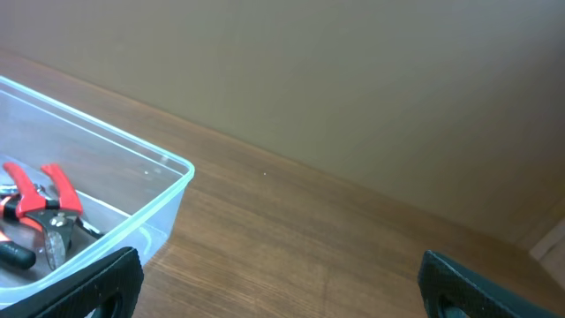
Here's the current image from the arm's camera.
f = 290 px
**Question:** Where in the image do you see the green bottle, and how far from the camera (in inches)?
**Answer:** There isn't a green bottle in this view.

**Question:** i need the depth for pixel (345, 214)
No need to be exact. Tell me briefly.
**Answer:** The estimated depth of pixel (345, 214) from the camera is 20 inches.

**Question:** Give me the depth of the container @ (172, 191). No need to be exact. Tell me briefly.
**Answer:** From the viewpoint of this photo, the container @ (172, 191) is 10 inches away.

